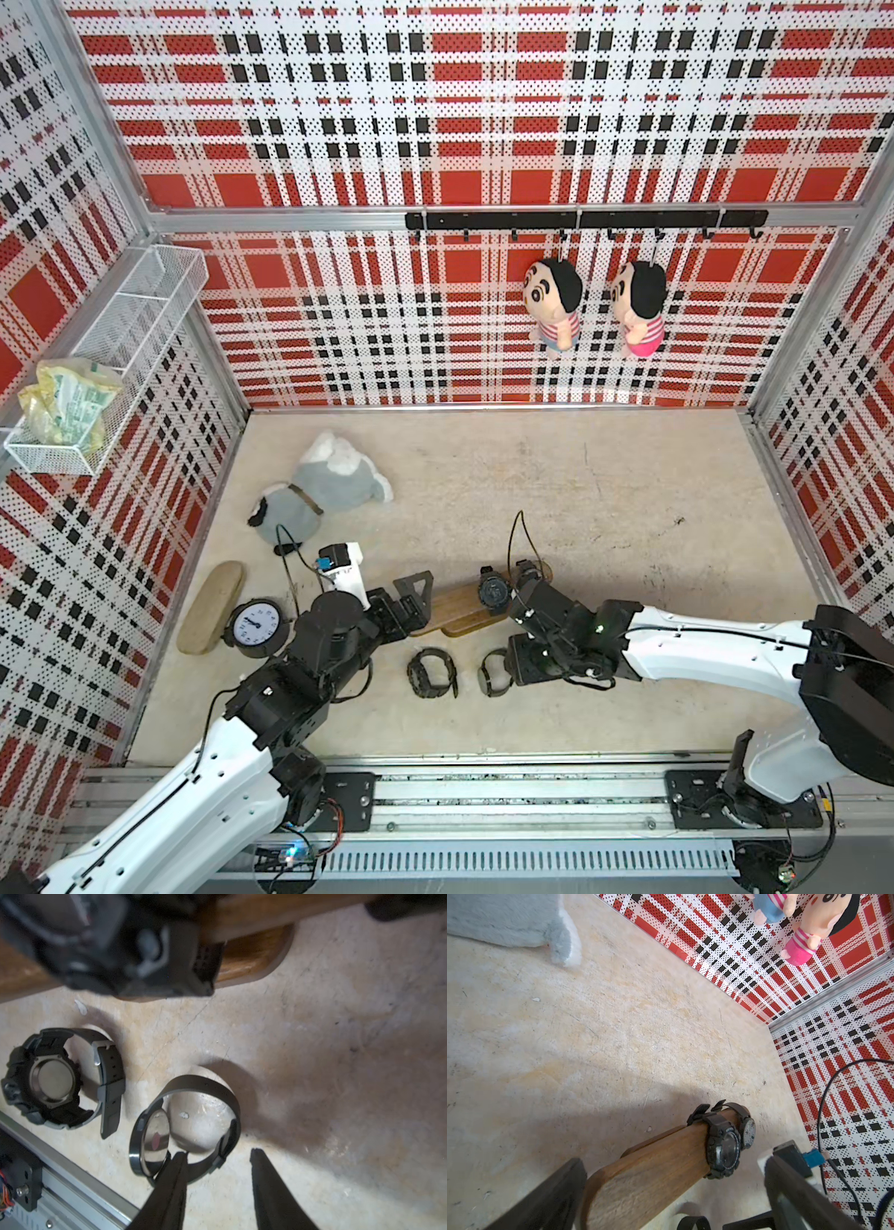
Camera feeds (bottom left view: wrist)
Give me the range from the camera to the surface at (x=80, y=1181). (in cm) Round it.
It's 20 cm away.
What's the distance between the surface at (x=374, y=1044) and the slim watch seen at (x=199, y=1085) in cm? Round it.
Close to 10 cm.
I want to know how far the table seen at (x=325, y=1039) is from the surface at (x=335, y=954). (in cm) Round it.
4 cm or so.
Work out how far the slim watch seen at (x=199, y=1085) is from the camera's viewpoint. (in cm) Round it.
That's 11 cm.
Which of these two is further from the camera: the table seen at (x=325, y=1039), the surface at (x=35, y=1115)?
That would be the surface at (x=35, y=1115).
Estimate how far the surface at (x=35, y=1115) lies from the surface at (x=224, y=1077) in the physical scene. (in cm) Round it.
14 cm or so.
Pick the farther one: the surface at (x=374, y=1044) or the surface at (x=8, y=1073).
The surface at (x=8, y=1073).
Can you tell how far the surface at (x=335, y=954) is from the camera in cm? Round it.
Roughly 10 cm from the viewpoint.
